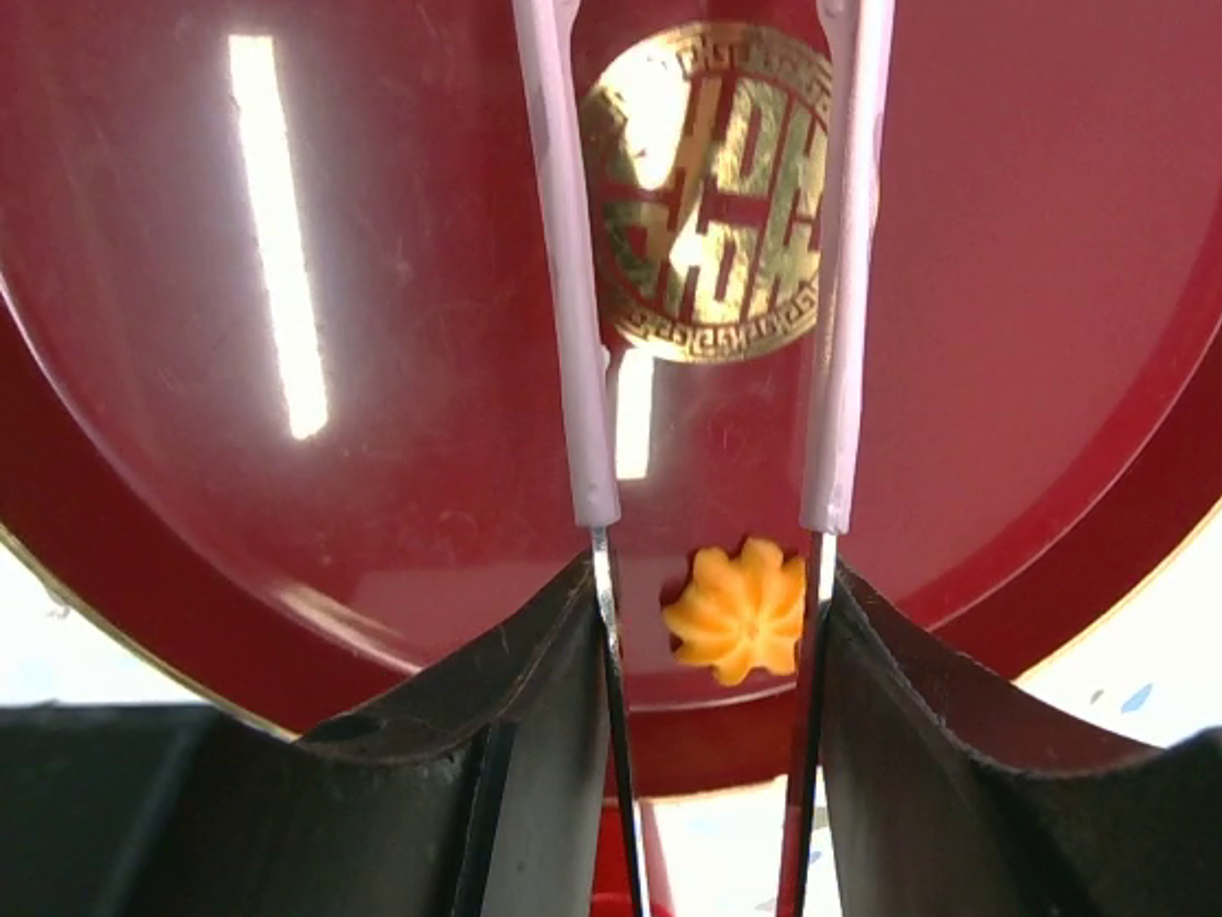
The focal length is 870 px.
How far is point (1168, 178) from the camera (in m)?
0.20
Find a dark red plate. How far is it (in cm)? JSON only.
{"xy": [286, 457], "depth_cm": 18.8}
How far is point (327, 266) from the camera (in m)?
0.17
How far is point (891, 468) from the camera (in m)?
0.23
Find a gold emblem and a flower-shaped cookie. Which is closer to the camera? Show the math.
Gold emblem: at (705, 128), depth ≈ 17.5 cm
Flower-shaped cookie: at (738, 617), depth ≈ 22.4 cm
Compare the depths: 17.5 < 22.4
Closer: gold emblem
